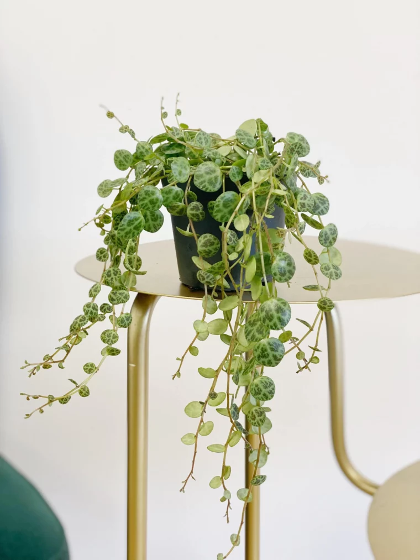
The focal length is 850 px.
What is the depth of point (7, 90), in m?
1.10
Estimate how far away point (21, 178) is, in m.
1.12
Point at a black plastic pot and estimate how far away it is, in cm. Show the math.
Pixel: (206, 227)
Edges: (178, 271), (246, 179)
Span in the image = √((246 − 178)² + (271 − 179)²) = 114 px
Real span ≈ 9.4 cm
Depth = focal length × real span ÷ span in the image = 850 × 9.4 ÷ 114 = 70.1 cm
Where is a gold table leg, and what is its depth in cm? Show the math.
Pixel: (339, 402)
Edges: (329, 312), (357, 486)
Span in the image = √((357 − 329)² + (486 − 312)²) = 176 px
Real span ≈ 18.2 cm
Depth = focal length × real span ÷ span in the image = 850 × 18.2 ÷ 176 = 87.9 cm
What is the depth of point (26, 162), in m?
1.12
